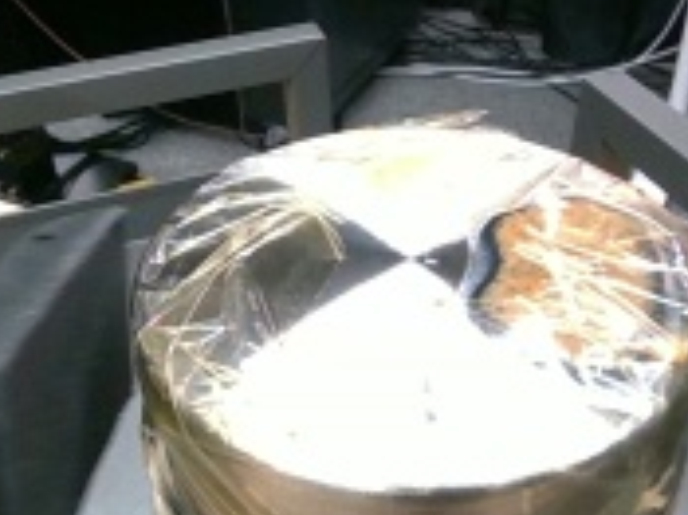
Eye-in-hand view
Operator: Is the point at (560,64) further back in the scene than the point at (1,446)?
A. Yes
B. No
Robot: A
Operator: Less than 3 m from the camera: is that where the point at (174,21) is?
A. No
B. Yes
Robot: B
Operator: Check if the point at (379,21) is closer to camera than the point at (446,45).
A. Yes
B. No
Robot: A
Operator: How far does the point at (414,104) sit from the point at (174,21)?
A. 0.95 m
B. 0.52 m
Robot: A
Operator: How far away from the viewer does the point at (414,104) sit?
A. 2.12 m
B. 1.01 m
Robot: A
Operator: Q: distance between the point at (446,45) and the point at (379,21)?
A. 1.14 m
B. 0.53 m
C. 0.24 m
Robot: B
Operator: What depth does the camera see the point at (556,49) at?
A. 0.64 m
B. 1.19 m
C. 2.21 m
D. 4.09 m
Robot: C
